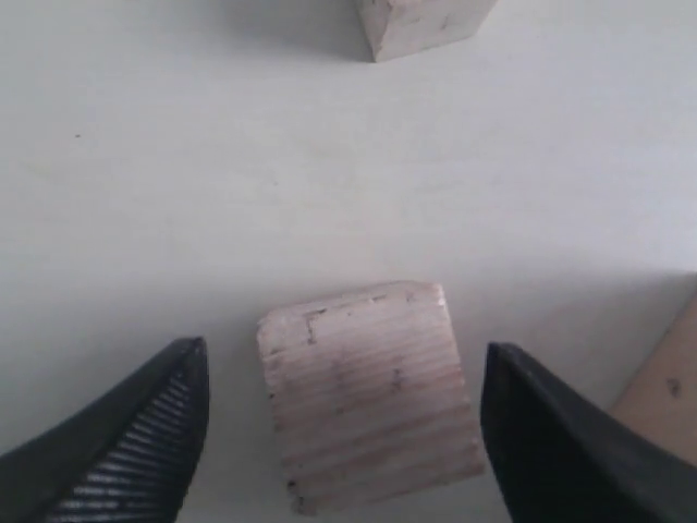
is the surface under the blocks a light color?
yes, the surface is a pale whitish grey.

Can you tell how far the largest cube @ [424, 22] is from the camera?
about 17.1 cm

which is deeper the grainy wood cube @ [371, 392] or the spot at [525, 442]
the grainy wood cube @ [371, 392]

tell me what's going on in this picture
a worn, pale pinkish block sits on a light surface between two dark gripper fingers. part of another block shows at the top edge, and a brownish object is partly visible at the right edge.

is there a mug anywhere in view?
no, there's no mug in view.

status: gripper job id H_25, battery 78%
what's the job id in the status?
it's H_25

